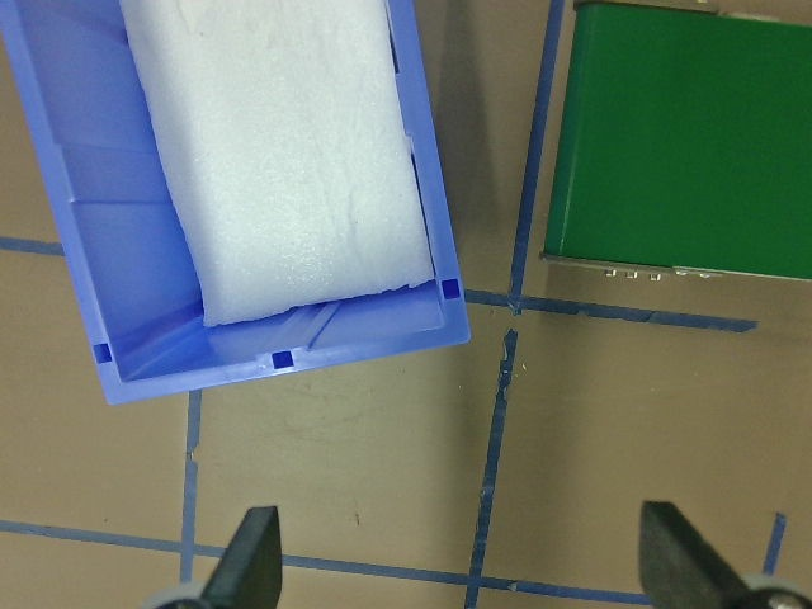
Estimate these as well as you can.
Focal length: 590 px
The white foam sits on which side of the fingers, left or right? Left.
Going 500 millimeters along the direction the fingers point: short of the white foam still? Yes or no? No.
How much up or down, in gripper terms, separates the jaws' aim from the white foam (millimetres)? Up 166 millimeters.
